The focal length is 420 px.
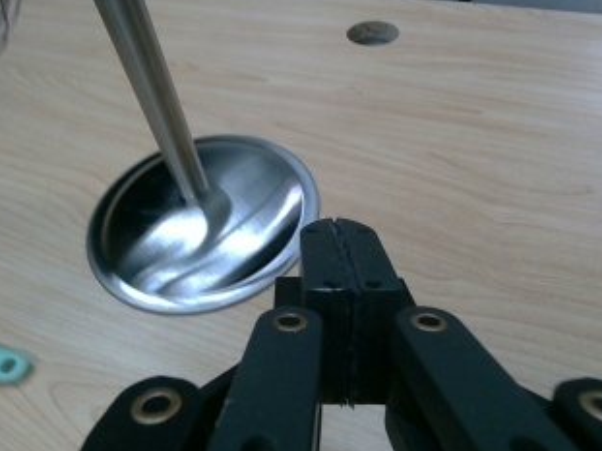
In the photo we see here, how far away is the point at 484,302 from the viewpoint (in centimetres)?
21.5

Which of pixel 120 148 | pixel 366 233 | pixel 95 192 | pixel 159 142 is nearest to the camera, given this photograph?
pixel 366 233

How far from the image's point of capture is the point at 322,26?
1.375 ft

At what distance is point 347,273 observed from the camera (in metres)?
0.09

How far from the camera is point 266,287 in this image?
9.05 inches

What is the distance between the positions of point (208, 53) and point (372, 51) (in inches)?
6.14

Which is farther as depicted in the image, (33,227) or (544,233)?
(33,227)

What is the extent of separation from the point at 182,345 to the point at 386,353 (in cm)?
15.7

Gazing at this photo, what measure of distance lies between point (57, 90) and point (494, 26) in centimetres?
40.9

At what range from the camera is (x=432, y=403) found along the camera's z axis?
0.189 feet

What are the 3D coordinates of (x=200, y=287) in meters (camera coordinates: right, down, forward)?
(-0.055, 0.034, 0.231)

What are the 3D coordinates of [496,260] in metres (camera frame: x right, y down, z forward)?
(0.107, 0.019, 0.231)

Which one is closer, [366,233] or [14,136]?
[366,233]

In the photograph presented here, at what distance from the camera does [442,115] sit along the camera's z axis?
1.029 feet

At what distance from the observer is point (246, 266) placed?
0.24 m

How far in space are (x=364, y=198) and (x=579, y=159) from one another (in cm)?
14.4

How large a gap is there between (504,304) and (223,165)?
0.626ft

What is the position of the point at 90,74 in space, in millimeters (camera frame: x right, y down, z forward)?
(-201, -144, 397)

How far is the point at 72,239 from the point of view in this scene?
0.27 metres

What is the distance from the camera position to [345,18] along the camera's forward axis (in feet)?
1.39

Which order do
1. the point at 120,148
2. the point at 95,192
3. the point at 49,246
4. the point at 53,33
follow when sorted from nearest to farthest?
the point at 49,246, the point at 95,192, the point at 120,148, the point at 53,33

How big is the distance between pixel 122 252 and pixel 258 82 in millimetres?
193

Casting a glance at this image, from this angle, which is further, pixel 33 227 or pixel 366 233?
pixel 33 227
